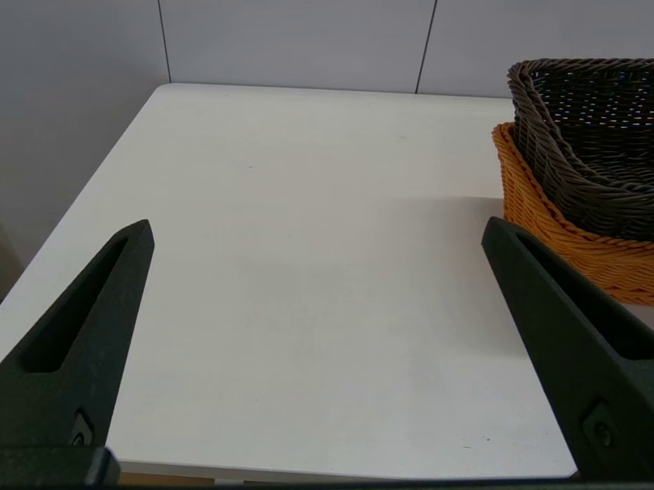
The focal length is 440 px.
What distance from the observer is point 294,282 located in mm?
384

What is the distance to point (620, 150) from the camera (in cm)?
50.9

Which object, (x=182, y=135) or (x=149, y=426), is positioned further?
(x=182, y=135)

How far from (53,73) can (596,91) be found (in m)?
0.74

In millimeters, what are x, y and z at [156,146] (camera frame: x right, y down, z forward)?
(-212, -122, 529)

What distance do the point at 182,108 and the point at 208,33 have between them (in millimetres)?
123

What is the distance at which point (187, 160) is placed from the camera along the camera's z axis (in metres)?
0.51

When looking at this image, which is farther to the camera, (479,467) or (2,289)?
(2,289)

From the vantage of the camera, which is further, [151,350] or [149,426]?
[151,350]

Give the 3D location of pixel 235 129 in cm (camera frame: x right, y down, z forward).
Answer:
(-12.3, -15.4, 58.0)

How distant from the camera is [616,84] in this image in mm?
475

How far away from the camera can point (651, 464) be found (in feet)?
0.23

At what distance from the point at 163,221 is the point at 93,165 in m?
0.46

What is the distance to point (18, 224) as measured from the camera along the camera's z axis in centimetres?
87.2

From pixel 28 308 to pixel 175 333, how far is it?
0.12m

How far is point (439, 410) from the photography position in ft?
1.01

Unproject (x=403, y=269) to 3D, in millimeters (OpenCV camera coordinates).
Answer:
(69, 22, 411)

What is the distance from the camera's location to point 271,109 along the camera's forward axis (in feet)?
2.08

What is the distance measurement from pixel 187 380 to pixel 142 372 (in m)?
0.03

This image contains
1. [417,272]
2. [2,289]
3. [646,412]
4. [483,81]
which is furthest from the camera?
[2,289]

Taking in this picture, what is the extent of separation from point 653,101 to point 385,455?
1.520 ft

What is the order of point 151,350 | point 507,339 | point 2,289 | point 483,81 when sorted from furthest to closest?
point 2,289
point 483,81
point 507,339
point 151,350

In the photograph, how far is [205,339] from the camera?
329 mm
